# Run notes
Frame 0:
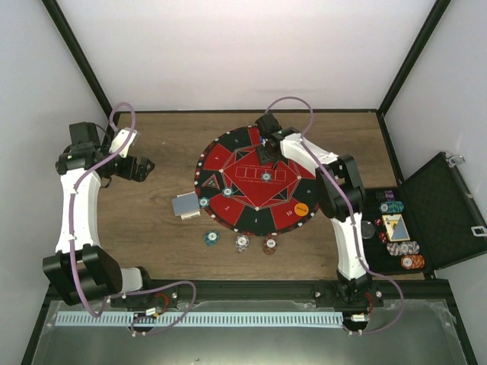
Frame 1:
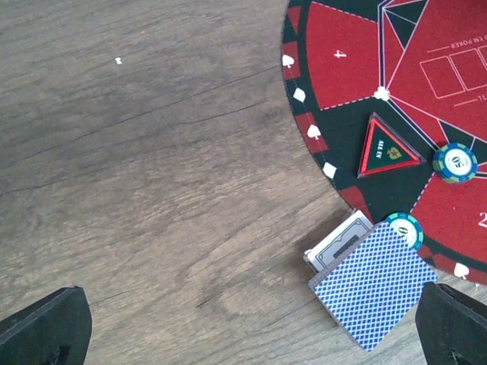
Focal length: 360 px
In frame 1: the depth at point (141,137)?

~34.6 cm.

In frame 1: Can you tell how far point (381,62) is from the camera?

~37.8 cm.

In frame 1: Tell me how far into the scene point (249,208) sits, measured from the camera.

~33.3 cm.

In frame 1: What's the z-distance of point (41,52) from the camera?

~36.6 cm.

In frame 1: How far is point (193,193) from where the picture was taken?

~33.4 cm.

